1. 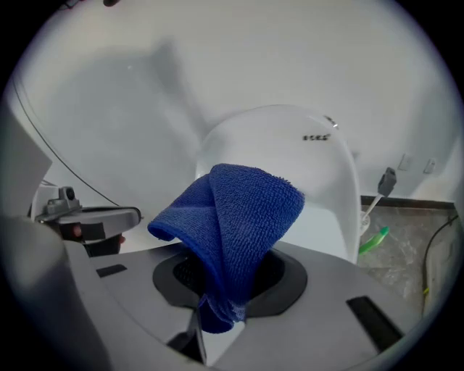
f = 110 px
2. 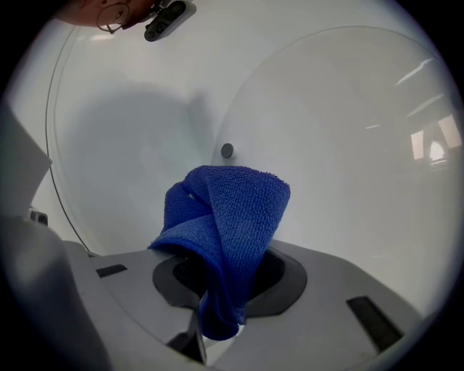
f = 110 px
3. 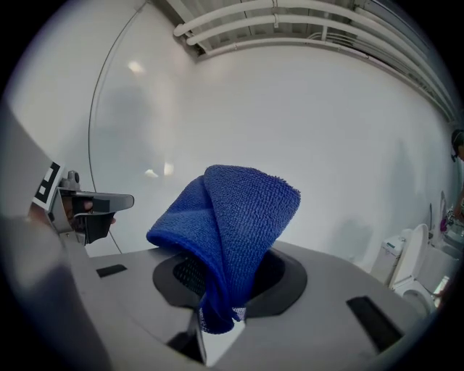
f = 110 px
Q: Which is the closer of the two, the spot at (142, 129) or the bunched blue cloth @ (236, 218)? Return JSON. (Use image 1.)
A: {"result": "bunched blue cloth @ (236, 218)"}
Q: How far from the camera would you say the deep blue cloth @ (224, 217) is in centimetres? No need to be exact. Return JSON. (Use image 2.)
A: {"result_cm": 8}
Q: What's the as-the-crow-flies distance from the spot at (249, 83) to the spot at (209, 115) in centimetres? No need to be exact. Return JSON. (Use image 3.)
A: {"result_cm": 46}
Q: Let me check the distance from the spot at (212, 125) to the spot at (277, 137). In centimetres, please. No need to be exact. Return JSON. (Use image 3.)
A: {"result_cm": 54}
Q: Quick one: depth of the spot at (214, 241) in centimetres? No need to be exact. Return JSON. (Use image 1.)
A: {"result_cm": 7}
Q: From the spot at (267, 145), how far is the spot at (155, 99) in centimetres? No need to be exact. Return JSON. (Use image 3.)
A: {"result_cm": 91}
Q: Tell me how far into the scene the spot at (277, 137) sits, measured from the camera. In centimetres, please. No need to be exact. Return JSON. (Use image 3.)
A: {"result_cm": 74}
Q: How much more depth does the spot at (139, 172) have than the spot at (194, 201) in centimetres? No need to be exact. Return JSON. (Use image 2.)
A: {"result_cm": 30}
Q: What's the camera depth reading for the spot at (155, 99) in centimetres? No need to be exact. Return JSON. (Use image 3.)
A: {"result_cm": 59}
